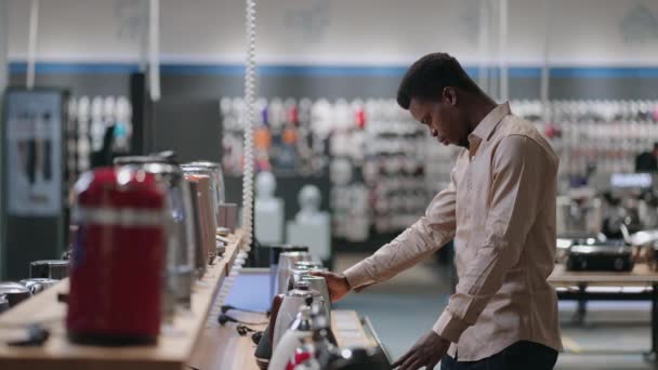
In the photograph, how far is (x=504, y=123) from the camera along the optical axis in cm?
288

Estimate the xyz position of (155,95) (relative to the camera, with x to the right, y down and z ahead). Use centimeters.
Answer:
(-164, -85, 927)

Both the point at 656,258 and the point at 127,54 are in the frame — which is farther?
the point at 127,54

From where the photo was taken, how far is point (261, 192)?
1181 centimetres

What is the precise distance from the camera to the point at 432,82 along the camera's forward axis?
2936 mm

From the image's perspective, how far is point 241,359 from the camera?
3486 millimetres

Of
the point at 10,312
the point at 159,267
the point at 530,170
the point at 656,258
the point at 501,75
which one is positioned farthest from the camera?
the point at 501,75

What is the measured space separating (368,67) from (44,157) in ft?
17.0

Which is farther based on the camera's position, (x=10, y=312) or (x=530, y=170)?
(x=530, y=170)

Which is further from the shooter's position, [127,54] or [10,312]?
[127,54]

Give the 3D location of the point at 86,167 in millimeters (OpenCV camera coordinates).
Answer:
(-3130, -230, 12617)

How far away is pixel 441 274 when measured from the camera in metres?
13.6

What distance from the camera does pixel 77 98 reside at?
516 inches

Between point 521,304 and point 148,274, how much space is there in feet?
5.62

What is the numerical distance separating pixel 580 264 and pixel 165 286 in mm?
5515

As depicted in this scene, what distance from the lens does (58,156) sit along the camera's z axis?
31.3 feet

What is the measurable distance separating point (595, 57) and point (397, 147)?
2.97 meters

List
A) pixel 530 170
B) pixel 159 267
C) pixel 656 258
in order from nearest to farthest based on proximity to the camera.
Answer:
pixel 159 267 → pixel 530 170 → pixel 656 258

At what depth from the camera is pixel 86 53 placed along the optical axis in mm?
13055

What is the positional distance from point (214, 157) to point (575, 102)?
276 inches

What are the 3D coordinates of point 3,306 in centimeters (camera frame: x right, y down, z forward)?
(-81, 30, 244)

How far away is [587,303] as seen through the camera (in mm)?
10281

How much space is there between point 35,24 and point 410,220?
221 inches
